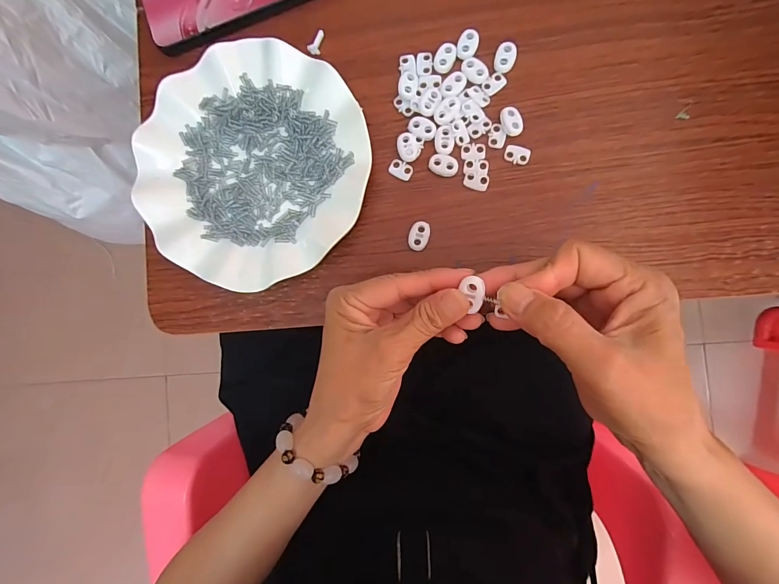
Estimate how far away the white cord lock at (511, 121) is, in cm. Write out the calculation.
Edges: (511, 106), (511, 137)
Physical size ≈ 2.3 cm
Apparent size = 137 - 106 = 31 px
Focal length ≈ 360 px
Depth = focal length × physical size / apparent size = 360 × 2.3 / 31 = 26.7 cm
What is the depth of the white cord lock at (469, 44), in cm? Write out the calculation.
Edges: (472, 28), (463, 60)
Physical size ≈ 2.5 cm
Apparent size = √((472 - 463)² + (60 - 28)²) = 33 px
Depth = focal length × physical size / apparent size = 360 × 2.5 / 33 = 27.3 cm
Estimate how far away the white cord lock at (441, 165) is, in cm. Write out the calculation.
Edges: (428, 165), (458, 165)
Physical size ≈ 2.4 cm
Apparent size = 458 - 428 = 30 px
Depth = focal length × physical size / apparent size = 360 × 2.4 / 30 = 28.8 cm
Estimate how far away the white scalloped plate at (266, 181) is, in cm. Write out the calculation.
Edges: (248, 38), (248, 293)
Physical size ≈ 20.2 cm
Apparent size = 293 - 38 = 255 px
Depth = focal length × physical size / apparent size = 360 × 20.2 / 255 = 28.5 cm
